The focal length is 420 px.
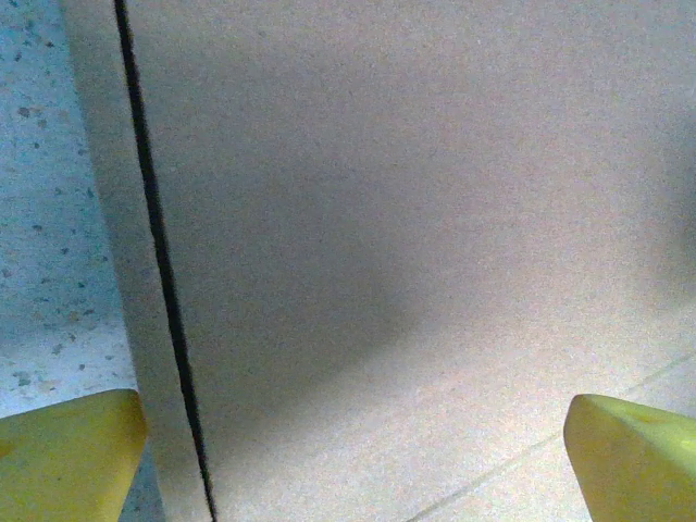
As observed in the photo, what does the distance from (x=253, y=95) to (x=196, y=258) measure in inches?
2.15

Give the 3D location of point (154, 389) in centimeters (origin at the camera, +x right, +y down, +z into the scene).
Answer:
(-5.7, 3.8, 12.5)

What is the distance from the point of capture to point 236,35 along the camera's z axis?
128 millimetres

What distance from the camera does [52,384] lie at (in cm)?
11.7

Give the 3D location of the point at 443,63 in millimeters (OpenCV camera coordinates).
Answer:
(38, -79, 168)

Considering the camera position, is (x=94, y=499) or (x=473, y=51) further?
(x=473, y=51)

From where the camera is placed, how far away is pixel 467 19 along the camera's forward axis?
170 millimetres

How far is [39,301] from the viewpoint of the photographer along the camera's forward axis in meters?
0.114

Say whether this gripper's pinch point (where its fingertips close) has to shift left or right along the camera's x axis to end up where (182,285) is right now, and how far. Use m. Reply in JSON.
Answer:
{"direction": "left", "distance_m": 0.048}

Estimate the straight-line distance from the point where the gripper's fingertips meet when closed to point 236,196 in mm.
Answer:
75

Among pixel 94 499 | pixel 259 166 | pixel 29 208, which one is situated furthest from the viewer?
pixel 259 166

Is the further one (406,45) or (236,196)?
(406,45)

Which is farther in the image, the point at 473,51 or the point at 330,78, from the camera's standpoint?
the point at 473,51

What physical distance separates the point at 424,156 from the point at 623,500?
0.128m

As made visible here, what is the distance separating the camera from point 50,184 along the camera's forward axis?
0.370ft

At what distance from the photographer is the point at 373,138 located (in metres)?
0.157

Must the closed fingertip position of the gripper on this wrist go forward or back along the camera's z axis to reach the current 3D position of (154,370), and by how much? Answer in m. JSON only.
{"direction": "forward", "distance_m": 0.031}

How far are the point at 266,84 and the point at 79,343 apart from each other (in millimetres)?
96

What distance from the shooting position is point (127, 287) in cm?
11.9

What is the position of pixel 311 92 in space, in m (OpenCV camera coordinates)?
(-0.012, -0.057, 0.143)

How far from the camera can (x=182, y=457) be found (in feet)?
0.420

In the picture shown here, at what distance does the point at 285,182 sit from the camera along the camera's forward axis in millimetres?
139

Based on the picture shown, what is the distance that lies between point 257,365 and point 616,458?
9.6cm

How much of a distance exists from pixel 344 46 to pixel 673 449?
14.2 centimetres

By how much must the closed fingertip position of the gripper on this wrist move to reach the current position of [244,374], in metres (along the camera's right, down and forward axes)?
(-0.034, 0.001, 0.038)

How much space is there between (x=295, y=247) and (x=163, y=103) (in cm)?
5.7

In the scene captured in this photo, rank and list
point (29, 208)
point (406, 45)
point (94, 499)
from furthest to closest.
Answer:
point (406, 45) → point (29, 208) → point (94, 499)
